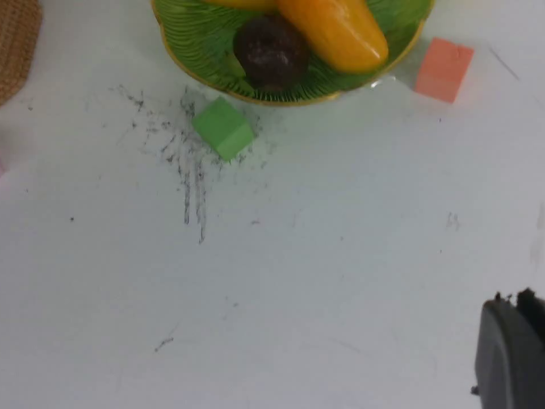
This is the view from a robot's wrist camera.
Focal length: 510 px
Query: What's the range from the camera to pixel (40, 46)? Use cm. Tell me briefly.
Result: Roughly 52.4 centimeters from the viewpoint.
Query: How far from the camera would you say pixel (39, 328) is? Use cm. Tell me briefly.
Result: 43.6 centimeters.
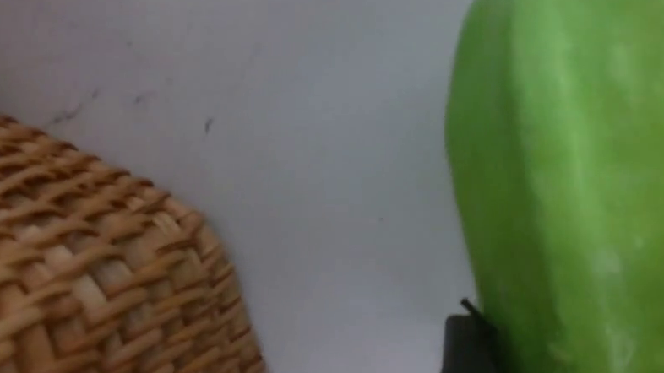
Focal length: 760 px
Query: What's the range from the camera to pixel (640, 0)? Use cm. Tell me briefly.
Result: Roughly 10.3 centimeters from the viewpoint.
Query: How far from the camera would you say pixel (181, 229) is? Use cm. Tell me briefly.
Result: 14.9 centimeters.
